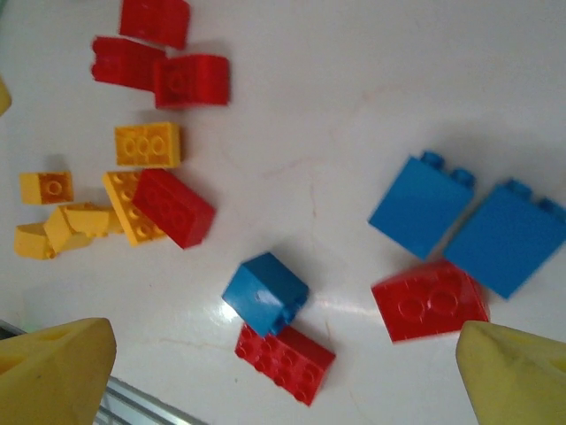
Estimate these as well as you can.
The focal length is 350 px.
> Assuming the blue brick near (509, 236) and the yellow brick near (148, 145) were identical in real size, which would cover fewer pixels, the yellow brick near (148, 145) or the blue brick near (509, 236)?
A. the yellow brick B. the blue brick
A
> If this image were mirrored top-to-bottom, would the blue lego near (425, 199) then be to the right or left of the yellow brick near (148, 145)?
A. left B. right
B
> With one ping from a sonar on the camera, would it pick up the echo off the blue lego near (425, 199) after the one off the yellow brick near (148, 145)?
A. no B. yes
A
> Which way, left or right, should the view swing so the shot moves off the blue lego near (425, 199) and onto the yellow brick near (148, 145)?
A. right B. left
B
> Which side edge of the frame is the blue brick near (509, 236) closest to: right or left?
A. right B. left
A
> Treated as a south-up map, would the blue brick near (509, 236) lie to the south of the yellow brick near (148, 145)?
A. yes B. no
B
